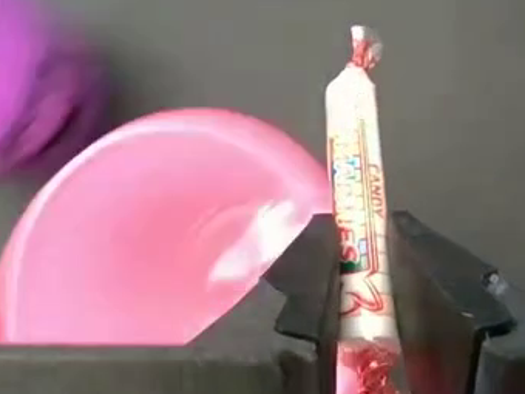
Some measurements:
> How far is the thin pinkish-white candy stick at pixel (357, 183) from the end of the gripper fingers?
~0.5 inches.
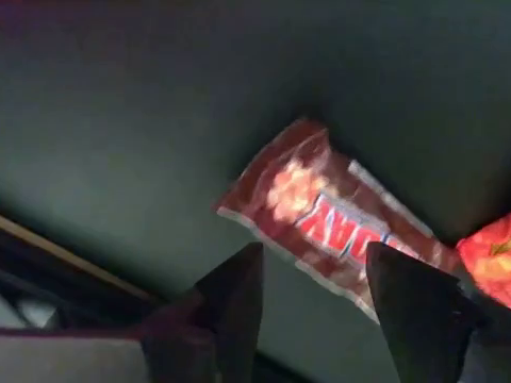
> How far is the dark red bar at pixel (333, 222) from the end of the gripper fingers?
~0.6 inches.
